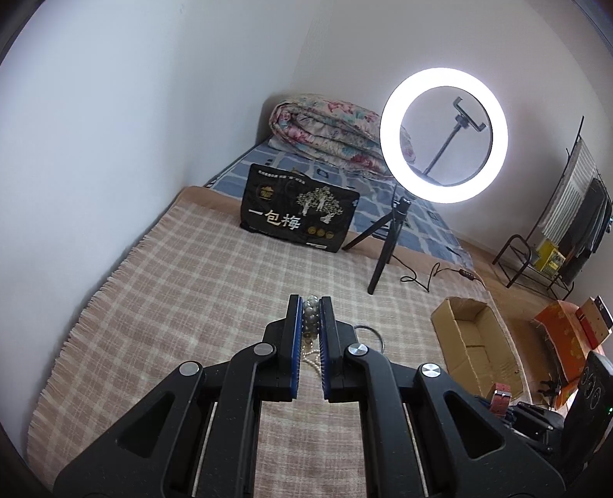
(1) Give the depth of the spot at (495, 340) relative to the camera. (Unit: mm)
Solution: 396
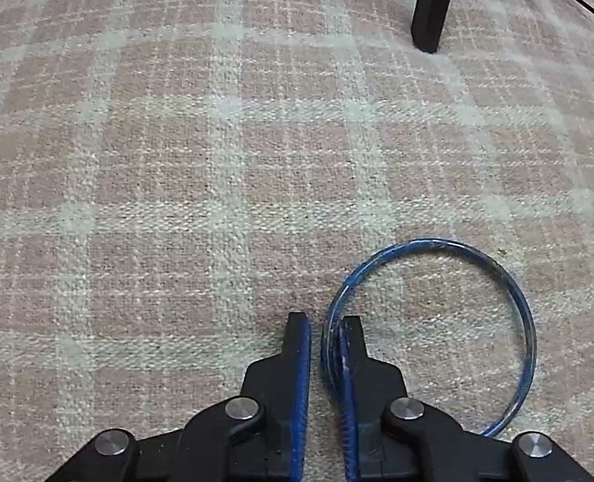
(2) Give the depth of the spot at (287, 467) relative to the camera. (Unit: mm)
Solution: 70
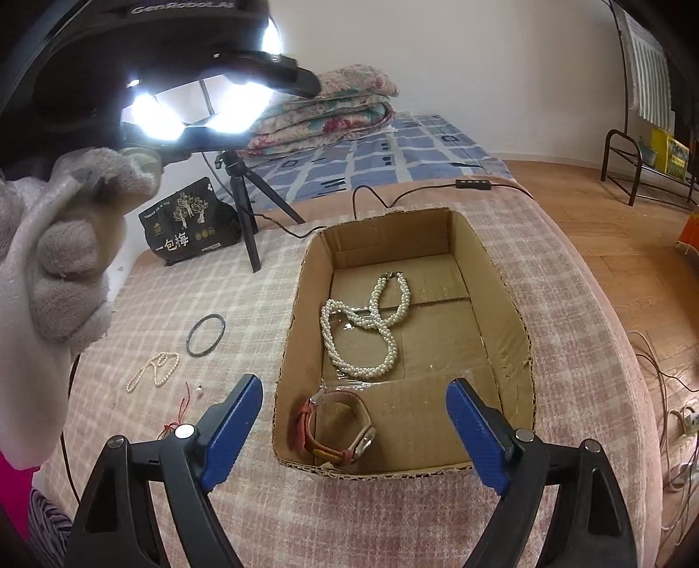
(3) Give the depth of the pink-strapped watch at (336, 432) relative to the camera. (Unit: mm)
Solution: 200
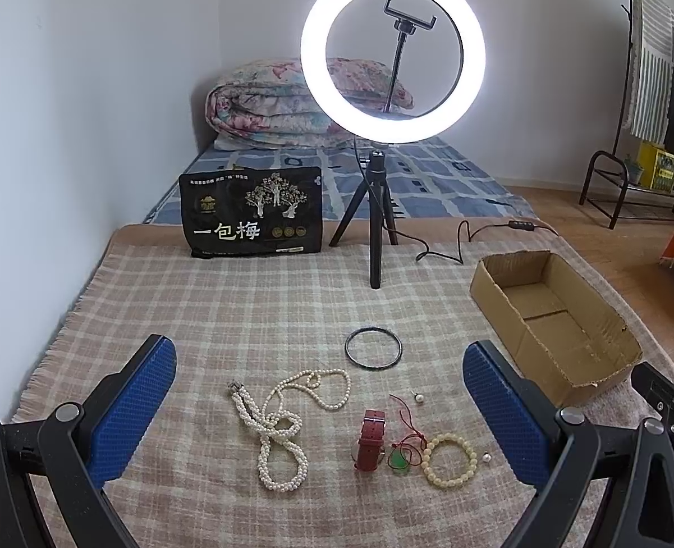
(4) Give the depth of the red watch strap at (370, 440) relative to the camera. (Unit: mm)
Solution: 273
